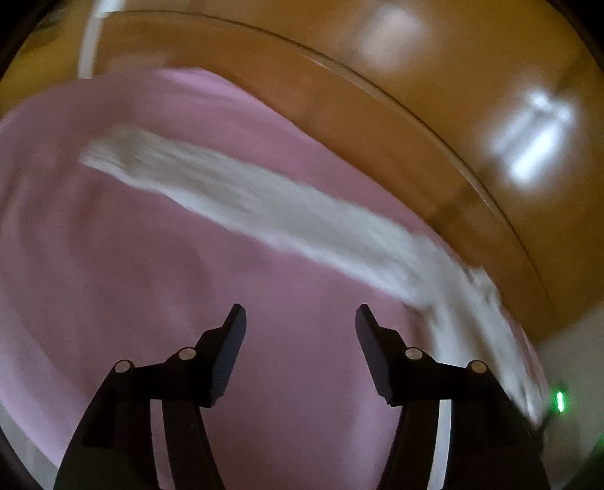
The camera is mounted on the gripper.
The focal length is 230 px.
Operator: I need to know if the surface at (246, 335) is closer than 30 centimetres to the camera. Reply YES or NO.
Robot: YES
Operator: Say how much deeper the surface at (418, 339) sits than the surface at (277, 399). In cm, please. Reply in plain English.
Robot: By about 9.3 centimetres.
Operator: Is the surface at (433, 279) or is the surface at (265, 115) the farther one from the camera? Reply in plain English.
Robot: I think the surface at (265, 115).
